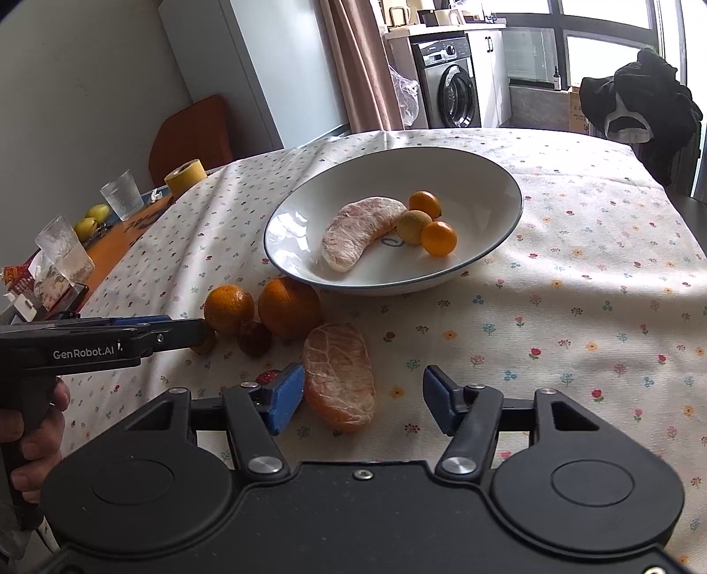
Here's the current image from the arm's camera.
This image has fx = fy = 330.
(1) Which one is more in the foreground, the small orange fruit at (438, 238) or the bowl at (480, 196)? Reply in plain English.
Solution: Of the small orange fruit at (438, 238) and the bowl at (480, 196), the camera is closer to the small orange fruit.
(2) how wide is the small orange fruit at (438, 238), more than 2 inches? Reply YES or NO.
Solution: NO
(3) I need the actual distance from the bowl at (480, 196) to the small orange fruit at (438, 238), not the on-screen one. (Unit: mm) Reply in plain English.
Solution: As the crow flies, the bowl at (480, 196) to the small orange fruit at (438, 238) is 75 millimetres.
